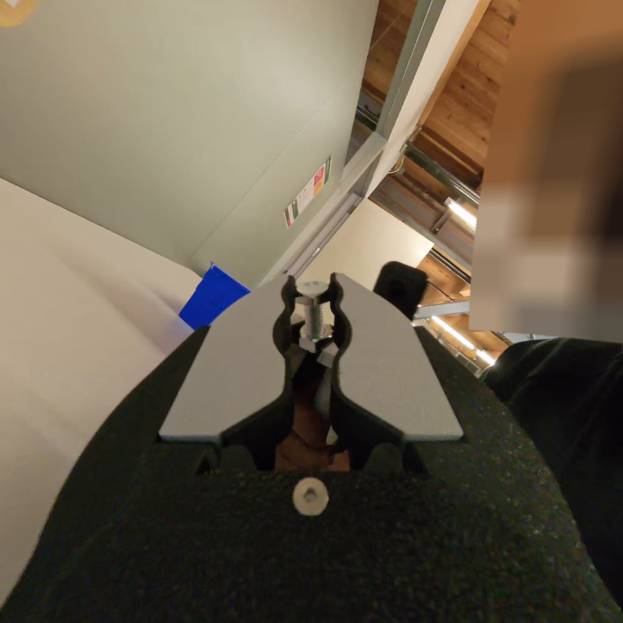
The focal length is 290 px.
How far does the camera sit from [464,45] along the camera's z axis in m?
2.181

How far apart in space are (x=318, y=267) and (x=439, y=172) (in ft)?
5.163

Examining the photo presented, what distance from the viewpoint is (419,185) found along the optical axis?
3.797 meters

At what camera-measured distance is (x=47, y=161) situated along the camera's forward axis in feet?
1.528

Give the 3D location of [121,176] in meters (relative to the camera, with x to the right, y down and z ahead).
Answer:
(-0.399, -0.286, 0.594)

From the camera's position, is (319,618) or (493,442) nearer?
(319,618)

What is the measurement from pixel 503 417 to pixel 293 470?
7.59 inches

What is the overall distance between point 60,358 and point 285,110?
3.346 ft

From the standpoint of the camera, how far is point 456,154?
3.211m

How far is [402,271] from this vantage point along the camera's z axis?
249mm

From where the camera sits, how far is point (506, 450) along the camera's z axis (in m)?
0.063

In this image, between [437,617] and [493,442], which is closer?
[437,617]

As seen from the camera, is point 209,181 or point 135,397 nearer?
point 135,397

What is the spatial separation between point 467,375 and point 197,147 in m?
0.838

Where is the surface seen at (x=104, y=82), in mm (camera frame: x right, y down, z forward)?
(-335, -371, 453)

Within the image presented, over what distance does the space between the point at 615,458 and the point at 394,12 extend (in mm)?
3370

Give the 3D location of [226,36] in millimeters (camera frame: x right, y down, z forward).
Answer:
(-175, -568, 572)

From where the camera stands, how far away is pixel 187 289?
71.1 cm

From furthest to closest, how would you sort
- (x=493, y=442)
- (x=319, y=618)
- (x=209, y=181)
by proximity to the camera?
(x=209, y=181)
(x=493, y=442)
(x=319, y=618)

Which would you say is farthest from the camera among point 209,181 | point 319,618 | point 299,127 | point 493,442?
point 299,127

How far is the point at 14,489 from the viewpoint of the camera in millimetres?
109

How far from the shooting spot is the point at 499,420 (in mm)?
68

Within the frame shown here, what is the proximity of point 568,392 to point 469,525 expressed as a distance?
1.073ft
